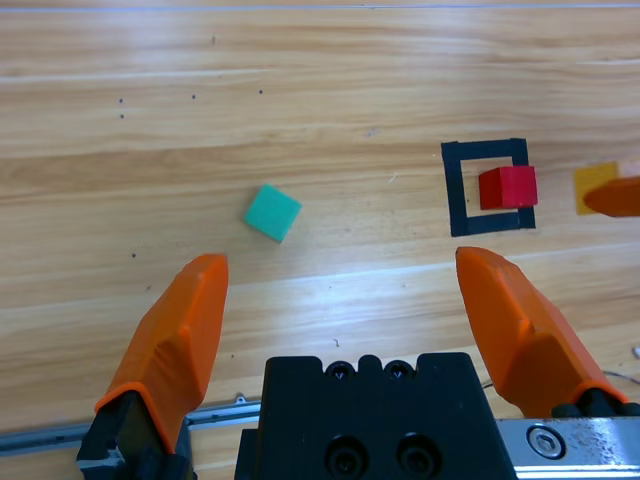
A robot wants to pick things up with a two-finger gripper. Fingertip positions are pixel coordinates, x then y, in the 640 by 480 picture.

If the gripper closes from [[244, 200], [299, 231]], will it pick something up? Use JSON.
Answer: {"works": true}

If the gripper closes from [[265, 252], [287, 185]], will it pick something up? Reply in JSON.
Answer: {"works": true}

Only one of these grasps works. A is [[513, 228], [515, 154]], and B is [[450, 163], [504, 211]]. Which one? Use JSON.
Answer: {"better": "A", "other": "finger_hits_object"}

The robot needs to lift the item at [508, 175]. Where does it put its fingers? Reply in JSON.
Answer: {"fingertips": [[474, 162], [522, 222]]}

